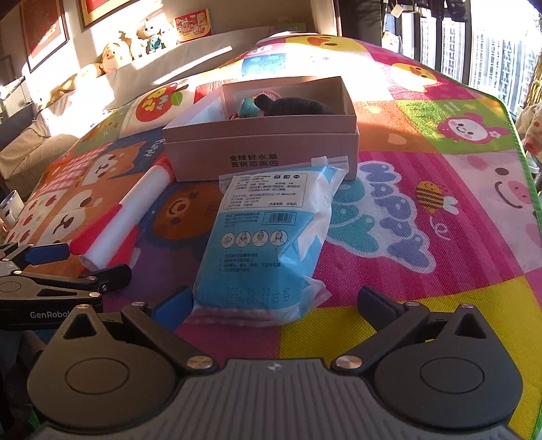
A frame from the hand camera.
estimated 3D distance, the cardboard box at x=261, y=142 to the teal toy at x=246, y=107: 4.1 in
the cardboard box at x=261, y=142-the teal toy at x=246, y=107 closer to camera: The cardboard box
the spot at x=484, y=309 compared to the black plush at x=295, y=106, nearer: The spot at x=484, y=309
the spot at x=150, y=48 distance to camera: 48.8 in
